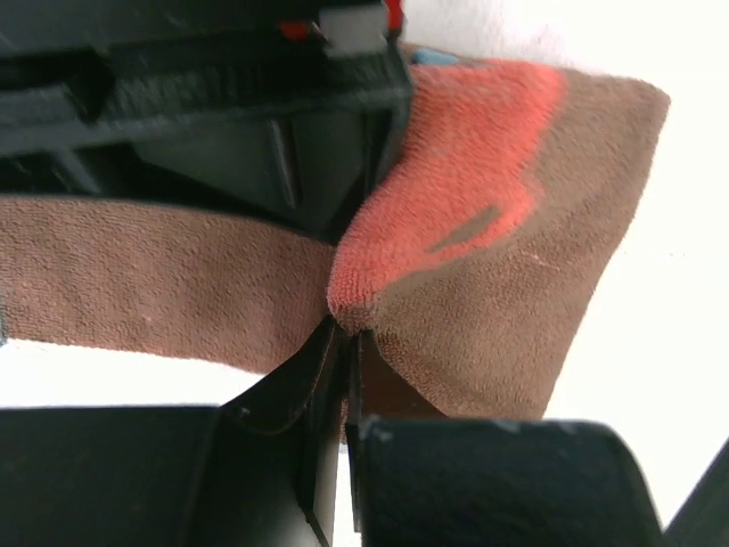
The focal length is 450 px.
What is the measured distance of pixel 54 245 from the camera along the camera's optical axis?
0.157 meters

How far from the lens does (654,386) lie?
21.1cm

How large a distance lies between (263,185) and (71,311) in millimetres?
105

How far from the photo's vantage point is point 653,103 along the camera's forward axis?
0.133 m

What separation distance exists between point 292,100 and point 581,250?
0.379ft

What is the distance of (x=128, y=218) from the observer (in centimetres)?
15.5

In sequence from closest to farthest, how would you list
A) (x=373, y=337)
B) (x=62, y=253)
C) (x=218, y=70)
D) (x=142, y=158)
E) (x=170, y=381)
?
(x=218, y=70) < (x=142, y=158) < (x=373, y=337) < (x=62, y=253) < (x=170, y=381)

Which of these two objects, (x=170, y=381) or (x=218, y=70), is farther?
(x=170, y=381)

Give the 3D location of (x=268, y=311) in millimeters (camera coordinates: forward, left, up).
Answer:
(167, 35, -12)

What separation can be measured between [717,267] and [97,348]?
0.851 feet

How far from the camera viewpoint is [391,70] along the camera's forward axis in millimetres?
78

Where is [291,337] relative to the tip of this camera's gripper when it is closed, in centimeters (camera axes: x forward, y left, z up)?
(2.0, 2.2, -0.5)

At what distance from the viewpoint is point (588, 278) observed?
158 millimetres

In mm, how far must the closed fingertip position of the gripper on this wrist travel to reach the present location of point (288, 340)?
31

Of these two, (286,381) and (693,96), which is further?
(693,96)

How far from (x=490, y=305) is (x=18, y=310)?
0.171m

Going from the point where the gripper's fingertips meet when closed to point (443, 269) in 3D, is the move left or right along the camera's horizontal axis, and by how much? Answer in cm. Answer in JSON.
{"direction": "right", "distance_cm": 3.0}

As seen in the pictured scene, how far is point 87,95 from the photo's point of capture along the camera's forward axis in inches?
2.78

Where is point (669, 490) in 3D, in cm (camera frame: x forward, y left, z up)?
(23.7, -16.5, -11.3)

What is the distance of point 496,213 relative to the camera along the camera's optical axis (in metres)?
0.128

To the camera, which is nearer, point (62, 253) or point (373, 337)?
point (373, 337)

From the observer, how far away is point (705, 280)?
19.4 centimetres

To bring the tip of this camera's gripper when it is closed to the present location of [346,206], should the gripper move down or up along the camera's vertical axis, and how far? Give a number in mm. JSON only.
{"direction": "up", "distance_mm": 38}

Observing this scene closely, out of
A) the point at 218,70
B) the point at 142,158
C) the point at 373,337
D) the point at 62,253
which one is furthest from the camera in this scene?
the point at 62,253

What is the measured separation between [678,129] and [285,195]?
0.153 metres

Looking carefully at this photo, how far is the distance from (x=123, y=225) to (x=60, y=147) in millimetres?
85

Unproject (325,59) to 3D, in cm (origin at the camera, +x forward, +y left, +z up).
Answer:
(7.6, 0.6, 3.7)
